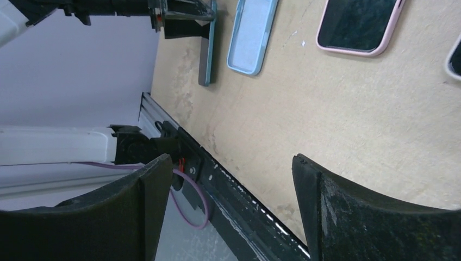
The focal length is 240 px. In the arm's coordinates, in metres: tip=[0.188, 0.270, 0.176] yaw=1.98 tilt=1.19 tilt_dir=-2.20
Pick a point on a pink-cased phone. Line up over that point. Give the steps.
Pink-cased phone: at (372, 54)
Where the gripper would land: (353, 151)
Offset right in the picture ≈ 0.027 m
Offset up in the picture ≈ 0.094 m
Picture right, in the arm's axes = (cos(yaw), sin(yaw)) = (cos(1.98), sin(1.98)) = (-0.398, 0.917)
Picture up, in the arm's axes = (-sin(yaw), cos(yaw)) = (-0.917, -0.398)
Move = offset right * picture right + offset up * picture up = 0.027 * (-0.398, 0.917) + 0.094 * (-0.917, -0.398) = (-0.097, -0.013) m
Goal = tip + move = (0.188, 0.270) + (-0.097, -0.013) = (0.091, 0.257) m
Distance to move = sqrt((-0.097)^2 + (-0.013)^2) = 0.098 m
Lined up already (within 0.02 m)? 0.098 >= 0.02, so no
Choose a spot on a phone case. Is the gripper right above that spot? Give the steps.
Phone case: at (447, 66)
Where the gripper would land: (353, 151)
Offset right in the picture ≈ 0.080 m
Offset up in the picture ≈ 0.069 m
Picture right, in the arm's axes = (cos(yaw), sin(yaw)) = (cos(1.98), sin(1.98)) = (-0.398, 0.917)
Picture up, in the arm's axes = (-sin(yaw), cos(yaw)) = (-0.917, -0.398)
Move = offset right * picture right + offset up * picture up = 0.080 * (-0.398, 0.917) + 0.069 * (-0.917, -0.398) = (-0.095, 0.046) m
Goal = tip + move = (0.188, 0.270) + (-0.095, 0.046) = (0.093, 0.316) m
Distance to move = sqrt((-0.095)^2 + 0.046^2) = 0.106 m
Lined up (within 0.02 m)? 0.106 >= 0.02, so no
